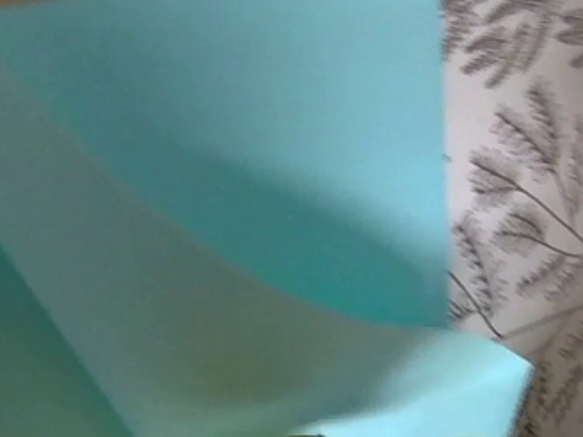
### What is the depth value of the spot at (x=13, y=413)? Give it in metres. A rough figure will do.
About 0.08 m.

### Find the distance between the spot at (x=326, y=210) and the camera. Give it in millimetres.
About 104 mm.

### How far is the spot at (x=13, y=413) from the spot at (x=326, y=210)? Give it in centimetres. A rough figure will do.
About 5 cm.

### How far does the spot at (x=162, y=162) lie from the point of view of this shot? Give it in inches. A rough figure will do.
About 3 in.

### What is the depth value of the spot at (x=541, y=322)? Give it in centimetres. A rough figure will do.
About 15 cm.

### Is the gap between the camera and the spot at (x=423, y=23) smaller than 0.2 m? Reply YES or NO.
YES.

